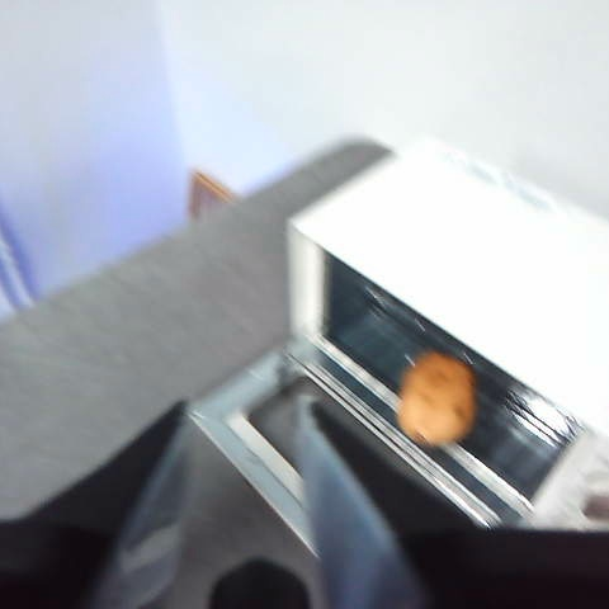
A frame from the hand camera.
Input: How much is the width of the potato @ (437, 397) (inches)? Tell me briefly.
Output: The span of the potato @ (437, 397) from edge to edge is 2.4 in.
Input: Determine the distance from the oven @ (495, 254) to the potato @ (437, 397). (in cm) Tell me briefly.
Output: The oven @ (495, 254) and the potato @ (437, 397) are 13.6 cm apart.
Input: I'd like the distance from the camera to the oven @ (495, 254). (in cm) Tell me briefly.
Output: The oven @ (495, 254) lies at roughly 50.1 cm from the camera.
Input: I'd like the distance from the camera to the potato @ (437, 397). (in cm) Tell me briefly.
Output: Relative to the camera, the potato @ (437, 397) sits at a depth of 48.1 cm.
